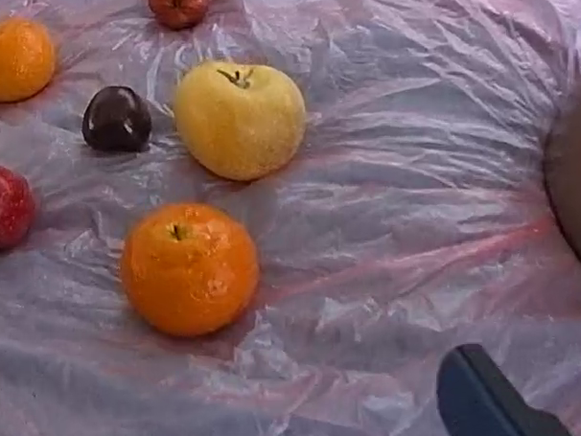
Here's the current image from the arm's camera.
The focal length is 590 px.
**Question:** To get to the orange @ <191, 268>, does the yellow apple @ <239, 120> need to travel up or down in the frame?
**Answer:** Down.

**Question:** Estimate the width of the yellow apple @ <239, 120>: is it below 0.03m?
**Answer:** Nope.

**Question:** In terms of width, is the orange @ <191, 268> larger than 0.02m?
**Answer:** Yep.

